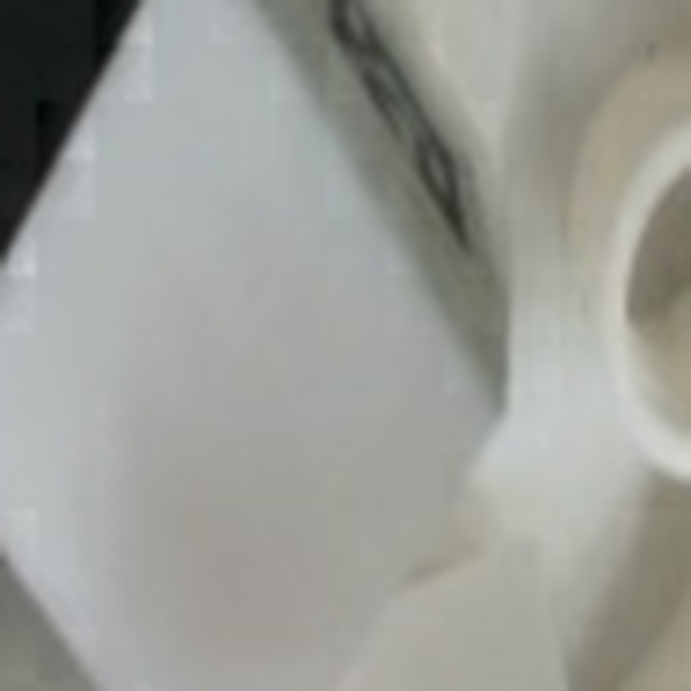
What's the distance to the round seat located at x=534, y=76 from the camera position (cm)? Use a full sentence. The round seat located at x=534, y=76 sits 18.5 centimeters from the camera.
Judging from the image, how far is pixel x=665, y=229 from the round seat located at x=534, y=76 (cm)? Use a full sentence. The round seat located at x=534, y=76 lies at a distance from pixel x=665, y=229 of about 3.0 centimeters.
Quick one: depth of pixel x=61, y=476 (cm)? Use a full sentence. The distance from the camera to pixel x=61, y=476 comes out to 10.0 centimeters.
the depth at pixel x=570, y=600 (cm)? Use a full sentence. The picture puts pixel x=570, y=600 at a depth of 20.7 centimeters.
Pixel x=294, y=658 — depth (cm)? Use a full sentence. The range from the camera to pixel x=294, y=658 is 10.6 centimeters.
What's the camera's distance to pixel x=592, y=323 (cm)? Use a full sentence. From where the picture was taken, pixel x=592, y=323 is about 17.9 centimeters away.
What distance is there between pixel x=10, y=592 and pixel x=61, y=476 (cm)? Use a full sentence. The vector from pixel x=10, y=592 to pixel x=61, y=476 has a length of 10.4 centimeters.
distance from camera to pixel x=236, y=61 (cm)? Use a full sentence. Pixel x=236, y=61 has a depth from the camera of 9.3 centimeters.
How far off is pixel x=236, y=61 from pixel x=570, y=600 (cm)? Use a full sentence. The real-world distance between pixel x=570, y=600 and pixel x=236, y=61 is approximately 12.9 centimeters.
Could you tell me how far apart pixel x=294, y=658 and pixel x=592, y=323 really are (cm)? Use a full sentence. The distance separating pixel x=294, y=658 and pixel x=592, y=323 is roughly 8.7 centimeters.
